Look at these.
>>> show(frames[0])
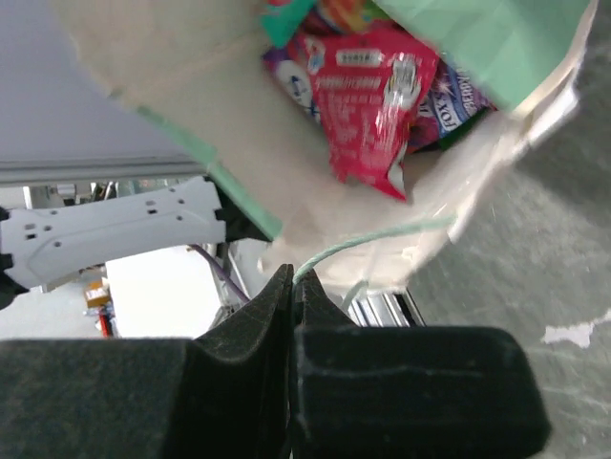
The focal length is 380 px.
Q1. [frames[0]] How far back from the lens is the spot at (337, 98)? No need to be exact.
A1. The spot at (337, 98) sits about 9 in away.

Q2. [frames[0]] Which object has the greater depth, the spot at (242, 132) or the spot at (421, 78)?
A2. Farther: the spot at (242, 132)

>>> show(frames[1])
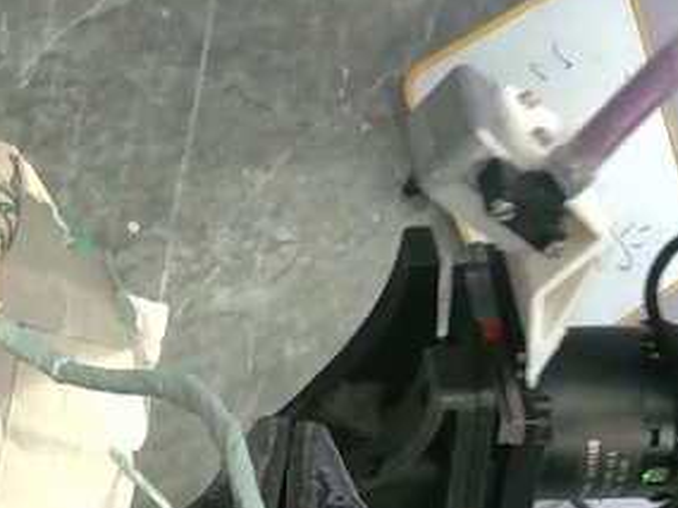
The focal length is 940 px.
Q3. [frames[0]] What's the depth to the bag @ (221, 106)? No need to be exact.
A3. 10 in from the camera.

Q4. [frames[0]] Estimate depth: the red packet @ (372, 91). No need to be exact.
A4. 9 in or so.

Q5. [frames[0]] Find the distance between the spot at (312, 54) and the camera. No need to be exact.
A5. The spot at (312, 54) sits about 9 in away.

